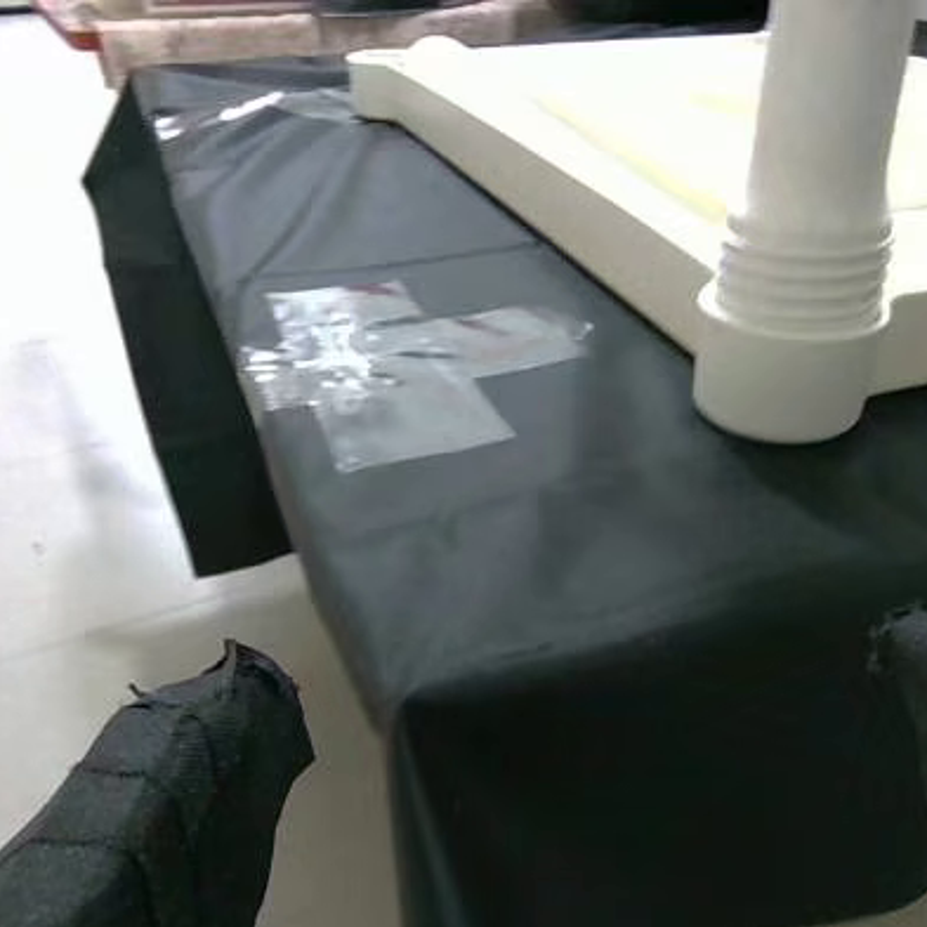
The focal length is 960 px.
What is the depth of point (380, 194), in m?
0.524
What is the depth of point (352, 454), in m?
0.295
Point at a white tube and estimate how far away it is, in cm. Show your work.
Position in the image: (798, 307)
Opposite edges: (737, 212), (889, 225)
Span in the image = √((889 - 737)² + (225 - 212)²) = 153 px
True span ≈ 4.3 cm
Distance from the camera = focal length × true span / span in the image = 960 × 4.3 / 153 = 27.0 cm
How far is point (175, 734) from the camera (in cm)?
8.0
